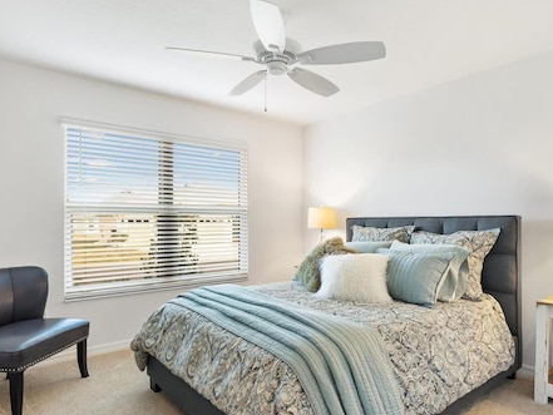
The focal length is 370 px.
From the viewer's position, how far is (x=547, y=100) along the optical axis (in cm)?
281

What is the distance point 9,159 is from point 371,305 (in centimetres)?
313

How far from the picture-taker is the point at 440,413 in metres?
1.93

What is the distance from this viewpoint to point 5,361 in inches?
87.6

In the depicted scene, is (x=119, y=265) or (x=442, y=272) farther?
(x=119, y=265)

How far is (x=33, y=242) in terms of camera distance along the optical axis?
10.6ft

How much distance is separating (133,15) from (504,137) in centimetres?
293

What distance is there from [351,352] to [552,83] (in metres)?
2.64

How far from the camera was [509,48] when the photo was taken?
277cm

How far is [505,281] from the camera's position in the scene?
2772 mm

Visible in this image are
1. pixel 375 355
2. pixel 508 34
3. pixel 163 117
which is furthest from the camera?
pixel 163 117

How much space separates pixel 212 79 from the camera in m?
3.44

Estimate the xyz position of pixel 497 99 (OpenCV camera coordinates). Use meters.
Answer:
(1.86, -0.90, 3.09)

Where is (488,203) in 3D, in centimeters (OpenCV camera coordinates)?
(183, -3, 312)

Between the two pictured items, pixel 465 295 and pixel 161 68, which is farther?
pixel 161 68

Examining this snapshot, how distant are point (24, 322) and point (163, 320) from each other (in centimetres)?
115

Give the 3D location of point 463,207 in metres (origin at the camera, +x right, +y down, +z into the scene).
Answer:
(1.70, 0.00, 3.29)

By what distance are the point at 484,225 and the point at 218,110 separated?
2989 mm

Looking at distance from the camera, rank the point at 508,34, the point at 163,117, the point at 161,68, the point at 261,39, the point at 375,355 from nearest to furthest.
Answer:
1. the point at 375,355
2. the point at 261,39
3. the point at 508,34
4. the point at 161,68
5. the point at 163,117

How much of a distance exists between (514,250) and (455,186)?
0.81 metres

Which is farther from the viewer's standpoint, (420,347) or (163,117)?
(163,117)

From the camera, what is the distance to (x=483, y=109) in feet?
10.4

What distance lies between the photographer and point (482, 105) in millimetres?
3187
